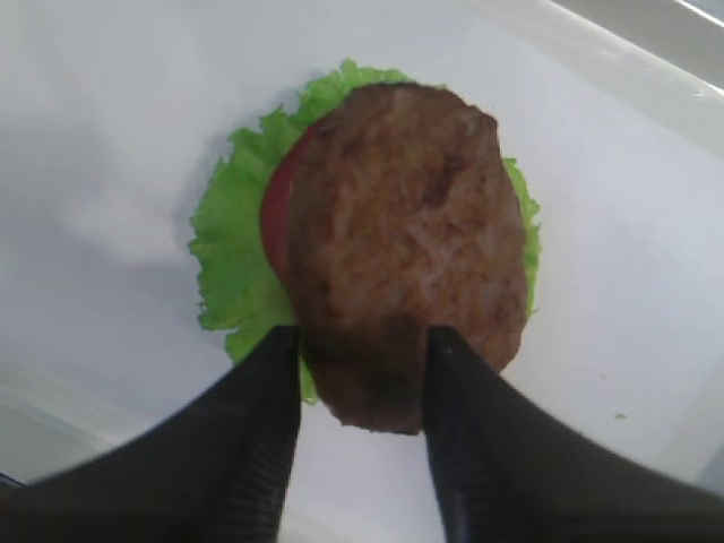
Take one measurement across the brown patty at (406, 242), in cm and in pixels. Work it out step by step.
Real span ≈ 8.1 cm
Endpoints: (406, 84), (406, 432)
Span in the image = 432 − 84 = 348 px
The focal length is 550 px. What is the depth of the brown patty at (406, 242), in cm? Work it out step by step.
Distance from the camera = focal length × real span / span in the image = 550 × 8.1 / 348 = 12.8 cm
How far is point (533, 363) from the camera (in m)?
0.22
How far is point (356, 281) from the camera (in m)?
0.12
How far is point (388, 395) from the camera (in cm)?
12.6
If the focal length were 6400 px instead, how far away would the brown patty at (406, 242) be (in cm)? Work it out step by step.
Distance from the camera = focal length × real span / span in the image = 6400 × 8.1 / 348 = 149.0 cm
